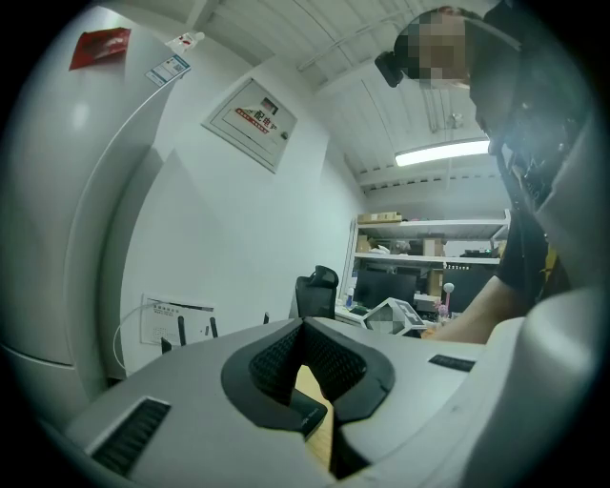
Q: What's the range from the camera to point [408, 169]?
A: Point [408, 169] sits about 1820 mm away.
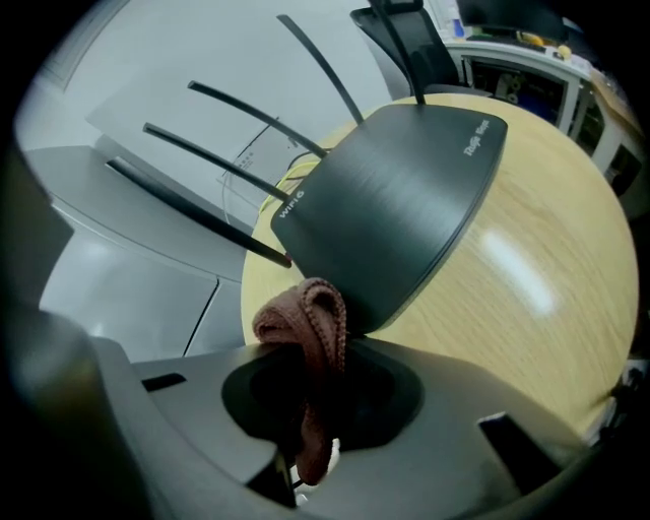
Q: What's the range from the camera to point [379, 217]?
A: Point [379, 217] sits about 100 mm away.
